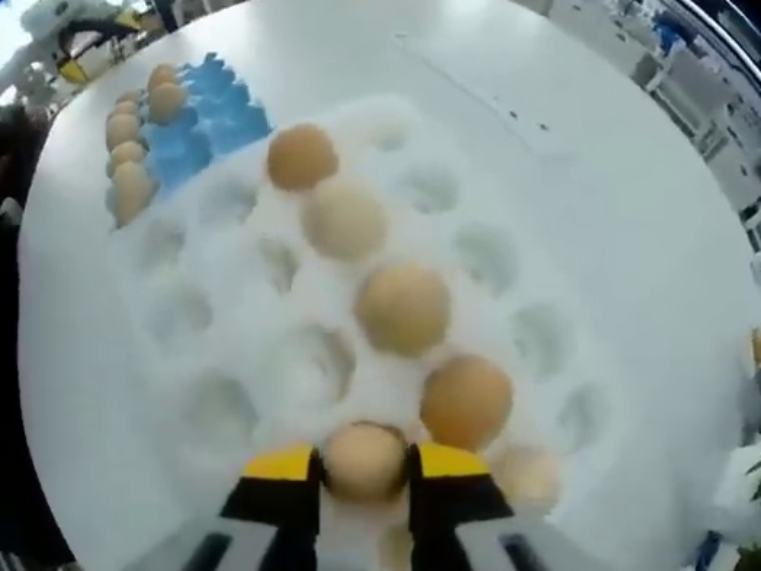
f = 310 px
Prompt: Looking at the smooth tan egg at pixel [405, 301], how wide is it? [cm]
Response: About 3.9 cm.

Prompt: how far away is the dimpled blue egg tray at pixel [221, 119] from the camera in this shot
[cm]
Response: About 18.6 cm.

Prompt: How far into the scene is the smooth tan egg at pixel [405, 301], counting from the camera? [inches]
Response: About 4.6 in.

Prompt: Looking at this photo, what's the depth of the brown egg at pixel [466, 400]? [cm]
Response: About 11.1 cm.

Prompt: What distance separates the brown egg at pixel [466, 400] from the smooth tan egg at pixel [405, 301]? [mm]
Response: About 46 mm.

